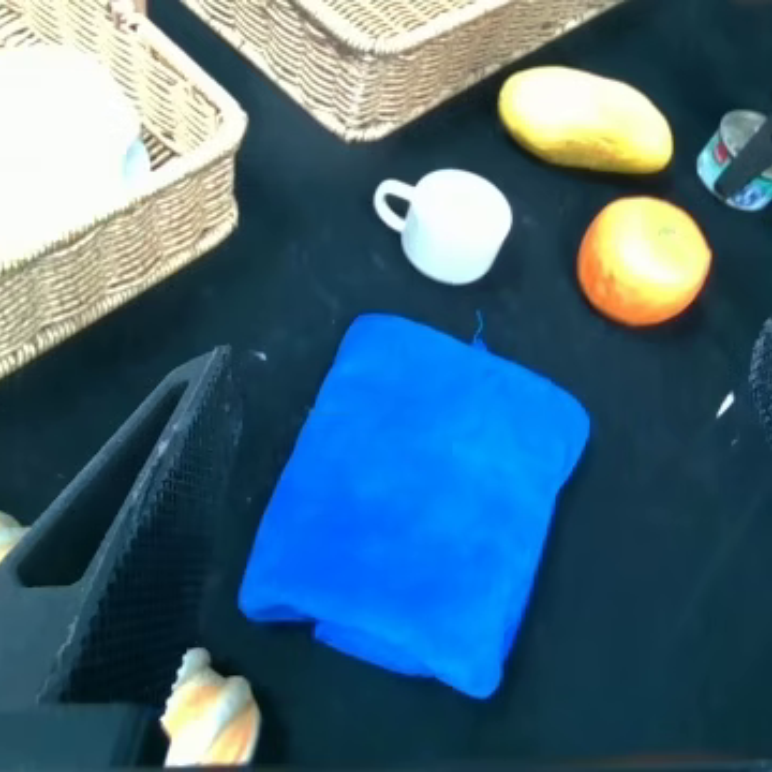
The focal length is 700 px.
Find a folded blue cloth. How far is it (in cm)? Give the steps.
Location: (419, 498)
Opposite edges: (296, 443), (548, 534)
Size in the image = sqrt((548 - 296)**2 + (534 - 443)**2) = 268 px
Physical size ~ 11.7 cm
Depth = focal length * physical size / size in the image = 700 * 11.7 / 268 = 30.6 cm
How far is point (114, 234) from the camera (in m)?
0.297
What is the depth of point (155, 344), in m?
0.328
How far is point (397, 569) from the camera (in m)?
0.264
